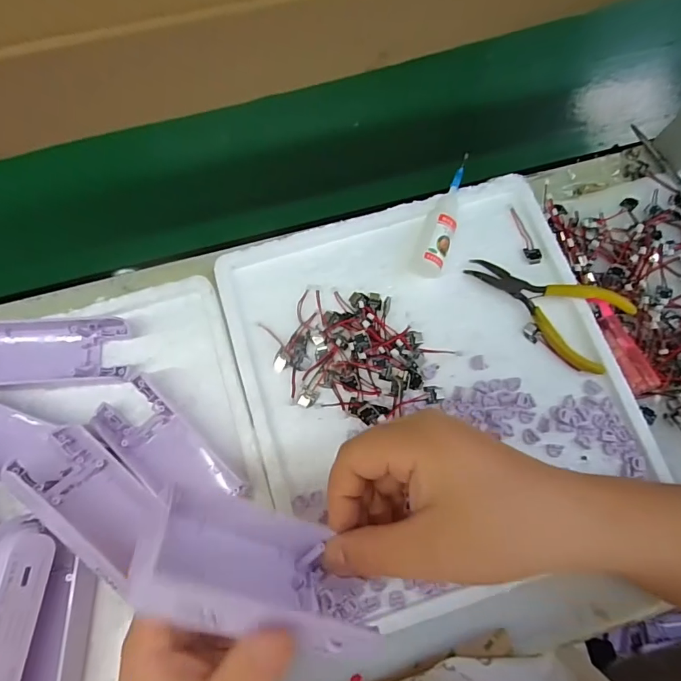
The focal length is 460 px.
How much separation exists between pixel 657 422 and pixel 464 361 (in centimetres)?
15.0

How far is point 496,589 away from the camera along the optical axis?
277 millimetres

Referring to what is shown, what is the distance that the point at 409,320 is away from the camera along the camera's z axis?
1.111 ft

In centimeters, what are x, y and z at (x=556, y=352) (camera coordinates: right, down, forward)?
(15.5, 0.9, 32.8)

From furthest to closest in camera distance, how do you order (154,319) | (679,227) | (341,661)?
(679,227) → (154,319) → (341,661)

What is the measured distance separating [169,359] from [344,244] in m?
0.155

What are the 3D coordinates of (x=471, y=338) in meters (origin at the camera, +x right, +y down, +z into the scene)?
(0.097, -0.001, 0.337)

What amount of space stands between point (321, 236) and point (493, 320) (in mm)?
145

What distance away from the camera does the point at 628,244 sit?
1.191ft

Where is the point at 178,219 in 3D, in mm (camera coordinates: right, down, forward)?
(-147, -110, 412)

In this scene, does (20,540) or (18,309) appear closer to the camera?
(20,540)

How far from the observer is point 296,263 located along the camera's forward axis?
0.347 metres

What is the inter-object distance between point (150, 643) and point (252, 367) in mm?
172

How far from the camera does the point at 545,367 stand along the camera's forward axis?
328 mm

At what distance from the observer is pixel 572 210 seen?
1.243ft

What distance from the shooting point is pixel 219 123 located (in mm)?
388

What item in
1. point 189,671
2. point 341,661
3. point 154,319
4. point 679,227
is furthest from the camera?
point 679,227

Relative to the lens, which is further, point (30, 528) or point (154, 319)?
point (154, 319)

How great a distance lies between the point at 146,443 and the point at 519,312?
0.915 ft

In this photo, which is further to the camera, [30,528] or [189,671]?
[30,528]

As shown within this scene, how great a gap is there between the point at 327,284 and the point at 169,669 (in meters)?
0.244

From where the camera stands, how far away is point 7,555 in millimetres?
249

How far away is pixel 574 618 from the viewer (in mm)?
293
